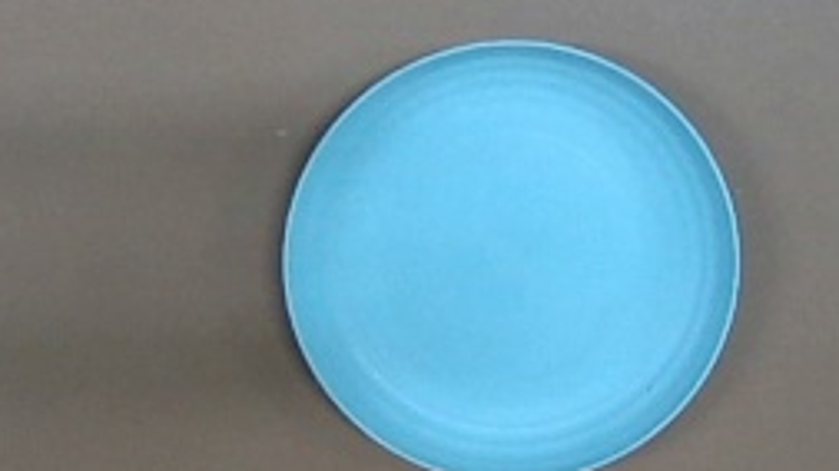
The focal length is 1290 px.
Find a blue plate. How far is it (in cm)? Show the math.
Location: (515, 227)
Opposite edges: (286, 262), (737, 262)
Span in the image = 737 - 286 = 451 px
True span ≈ 19.9 cm
Depth = focal length · true span / span in the image = 1290 · 19.9 / 451 = 56.9 cm
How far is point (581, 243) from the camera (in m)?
0.574
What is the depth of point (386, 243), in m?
0.576
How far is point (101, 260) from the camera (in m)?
0.587
